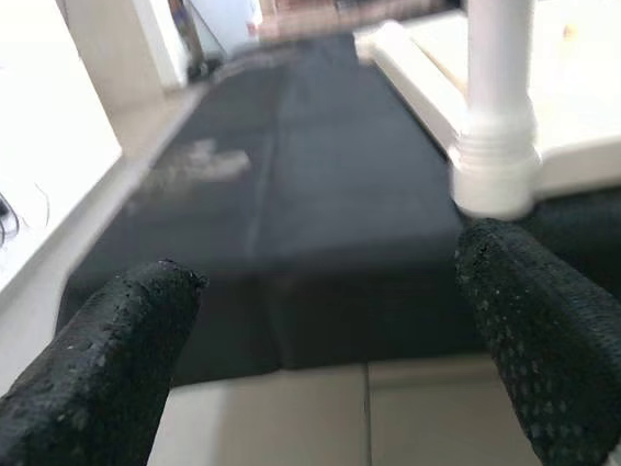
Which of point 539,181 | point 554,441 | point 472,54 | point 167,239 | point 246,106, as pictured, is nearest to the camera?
point 554,441

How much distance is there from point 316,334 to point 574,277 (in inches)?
7.60

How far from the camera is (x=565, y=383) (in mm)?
67

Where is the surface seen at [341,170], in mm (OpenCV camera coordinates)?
(25, -52, 369)

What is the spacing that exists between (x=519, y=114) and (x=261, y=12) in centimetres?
108.7

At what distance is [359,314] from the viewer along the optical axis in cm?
24.5

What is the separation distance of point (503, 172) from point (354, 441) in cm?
67.9

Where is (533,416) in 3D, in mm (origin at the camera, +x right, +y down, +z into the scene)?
(37, 30, 75)

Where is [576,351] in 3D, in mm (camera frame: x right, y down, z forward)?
(38, 17, 64)

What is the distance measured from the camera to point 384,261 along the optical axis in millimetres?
262

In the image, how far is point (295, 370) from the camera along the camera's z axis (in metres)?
0.27

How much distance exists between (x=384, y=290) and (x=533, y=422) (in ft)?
0.56

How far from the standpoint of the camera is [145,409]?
7.3cm

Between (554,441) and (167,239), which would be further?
(167,239)

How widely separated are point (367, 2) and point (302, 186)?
0.92m

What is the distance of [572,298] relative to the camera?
6.9 centimetres

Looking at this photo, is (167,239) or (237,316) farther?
(167,239)

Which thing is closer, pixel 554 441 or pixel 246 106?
pixel 554 441

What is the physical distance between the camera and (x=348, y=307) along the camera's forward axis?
0.808 ft

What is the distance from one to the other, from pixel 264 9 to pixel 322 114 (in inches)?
31.88

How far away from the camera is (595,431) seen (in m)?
0.06

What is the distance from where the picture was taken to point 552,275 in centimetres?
7.4

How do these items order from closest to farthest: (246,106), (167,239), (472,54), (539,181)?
(472,54)
(539,181)
(167,239)
(246,106)
